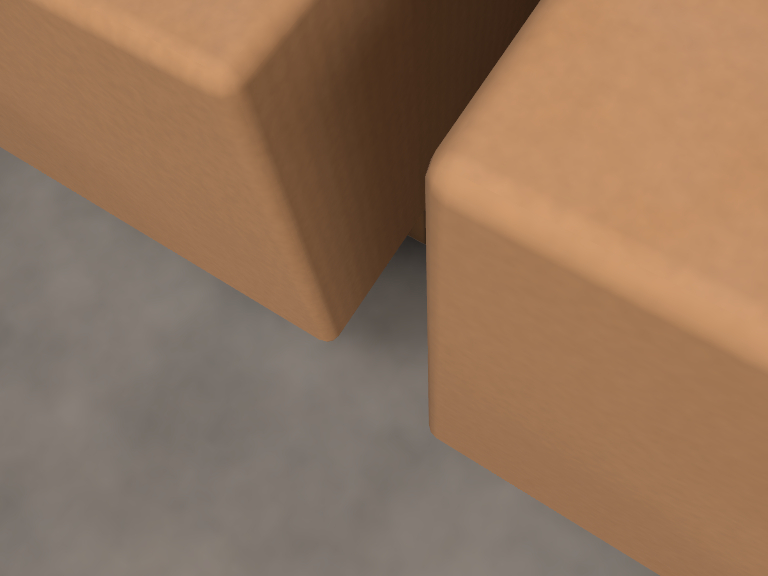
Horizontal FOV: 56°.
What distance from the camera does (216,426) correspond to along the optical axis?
0.597 meters

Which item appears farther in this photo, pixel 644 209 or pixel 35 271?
pixel 35 271

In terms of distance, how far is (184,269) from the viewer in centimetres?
65.3

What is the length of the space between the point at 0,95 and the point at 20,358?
29.4 cm

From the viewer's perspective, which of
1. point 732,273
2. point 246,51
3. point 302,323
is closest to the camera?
point 732,273

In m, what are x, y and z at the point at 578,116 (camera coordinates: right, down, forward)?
(0.046, -0.041, 0.172)

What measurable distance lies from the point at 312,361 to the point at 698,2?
47.2 centimetres

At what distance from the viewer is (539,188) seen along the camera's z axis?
0.165m

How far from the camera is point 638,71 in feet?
0.576

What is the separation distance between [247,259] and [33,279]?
34.9 centimetres

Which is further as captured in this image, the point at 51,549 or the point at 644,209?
the point at 51,549

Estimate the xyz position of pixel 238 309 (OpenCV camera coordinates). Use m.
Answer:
(-0.127, 0.019, 0.635)

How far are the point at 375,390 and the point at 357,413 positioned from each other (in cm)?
2.4

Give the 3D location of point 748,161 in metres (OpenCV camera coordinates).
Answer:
(0.083, -0.029, 0.164)

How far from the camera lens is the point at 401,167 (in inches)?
16.68

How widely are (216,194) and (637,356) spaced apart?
0.701 feet

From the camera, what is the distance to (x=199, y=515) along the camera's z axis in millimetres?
571

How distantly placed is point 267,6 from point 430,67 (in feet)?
0.511

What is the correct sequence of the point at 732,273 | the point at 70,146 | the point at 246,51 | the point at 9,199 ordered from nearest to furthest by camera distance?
the point at 732,273, the point at 246,51, the point at 70,146, the point at 9,199

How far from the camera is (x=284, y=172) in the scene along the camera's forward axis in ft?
0.972

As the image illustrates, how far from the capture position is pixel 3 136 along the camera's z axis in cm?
51.3

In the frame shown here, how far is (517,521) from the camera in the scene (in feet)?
1.820

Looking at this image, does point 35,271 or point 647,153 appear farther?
point 35,271
